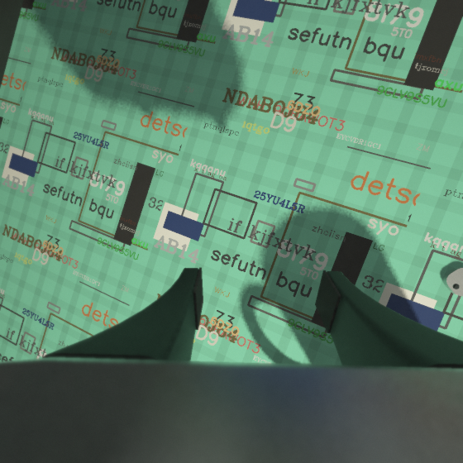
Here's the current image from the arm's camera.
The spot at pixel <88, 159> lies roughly 221 millimetres from the fingertips.
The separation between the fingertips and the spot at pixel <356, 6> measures 228 millimetres.
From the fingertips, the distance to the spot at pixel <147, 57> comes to 236 millimetres.
